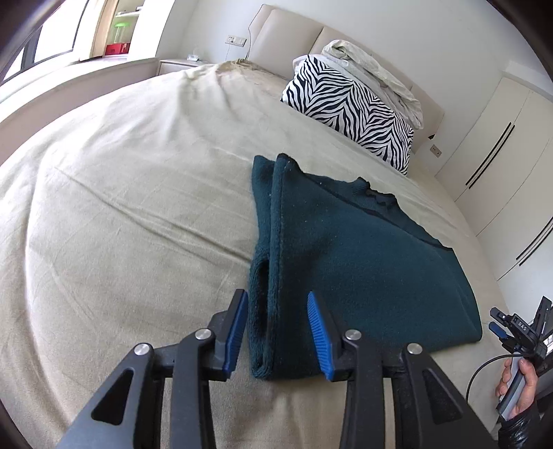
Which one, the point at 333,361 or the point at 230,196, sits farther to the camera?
the point at 230,196

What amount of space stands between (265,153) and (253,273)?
0.220m

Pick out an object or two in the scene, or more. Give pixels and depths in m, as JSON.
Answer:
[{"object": "bed", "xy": [121, 207], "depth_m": 0.151}]

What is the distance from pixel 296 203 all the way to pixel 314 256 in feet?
0.217

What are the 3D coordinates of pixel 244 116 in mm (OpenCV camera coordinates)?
(-70, -260, 396)

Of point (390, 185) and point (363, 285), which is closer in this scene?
point (363, 285)

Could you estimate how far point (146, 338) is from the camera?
0.106m

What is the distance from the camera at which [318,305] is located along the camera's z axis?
100mm

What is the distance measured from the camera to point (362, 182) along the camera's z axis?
36.9 cm

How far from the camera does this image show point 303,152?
38.6 centimetres

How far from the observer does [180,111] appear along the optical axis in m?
0.302

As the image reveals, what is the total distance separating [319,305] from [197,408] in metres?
0.074

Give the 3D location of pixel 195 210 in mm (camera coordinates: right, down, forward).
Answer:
(-76, -25, 186)

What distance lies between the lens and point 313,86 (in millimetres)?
642

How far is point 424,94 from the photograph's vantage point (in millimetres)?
1283

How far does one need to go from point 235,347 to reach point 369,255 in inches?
8.20

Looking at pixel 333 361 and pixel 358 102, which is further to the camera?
pixel 358 102

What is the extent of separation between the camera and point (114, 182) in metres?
0.162
